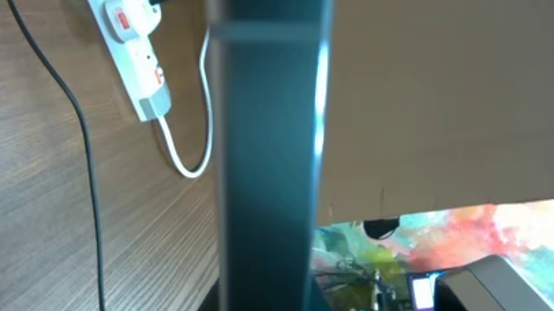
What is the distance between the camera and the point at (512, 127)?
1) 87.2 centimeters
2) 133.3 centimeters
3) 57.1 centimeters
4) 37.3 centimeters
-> 1) 87.2 centimeters
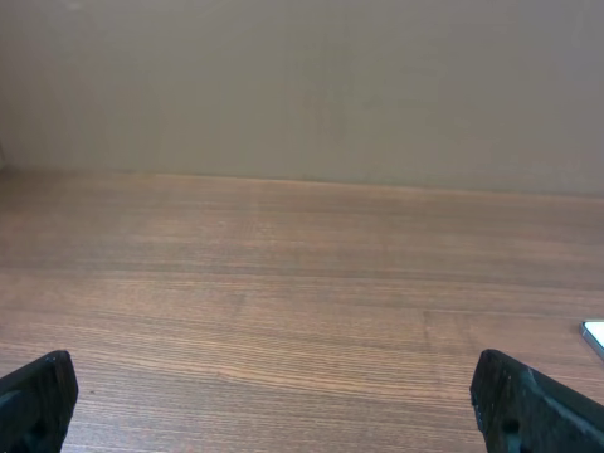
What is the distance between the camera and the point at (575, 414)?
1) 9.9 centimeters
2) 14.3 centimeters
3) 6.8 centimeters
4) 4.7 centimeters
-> 3) 6.8 centimeters
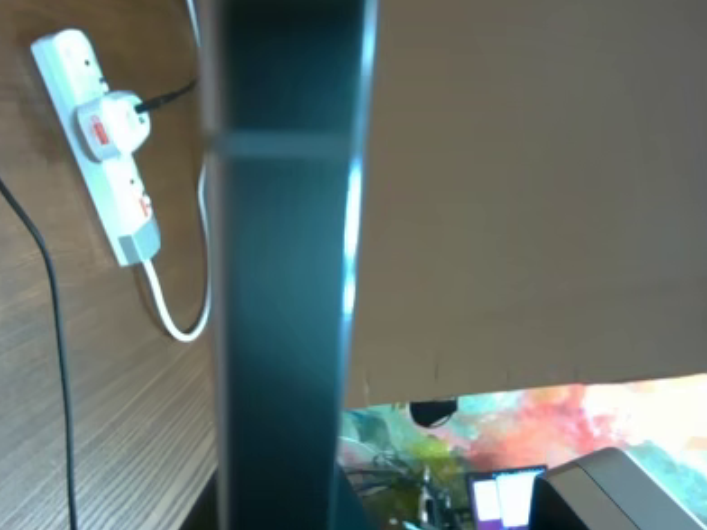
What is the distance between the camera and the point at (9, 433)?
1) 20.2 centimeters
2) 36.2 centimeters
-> 2) 36.2 centimeters
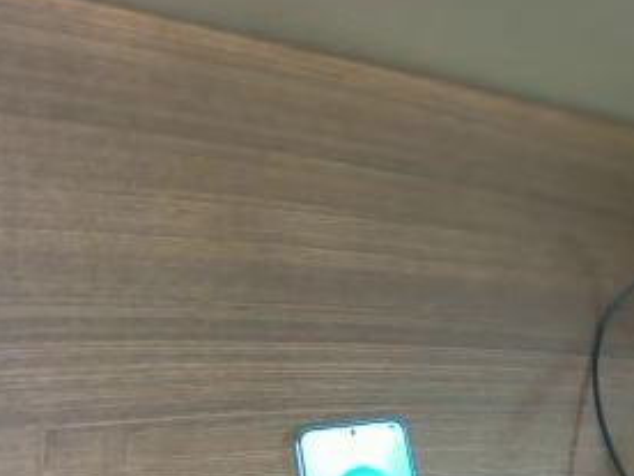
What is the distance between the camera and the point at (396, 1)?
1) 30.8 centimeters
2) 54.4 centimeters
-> 2) 54.4 centimeters
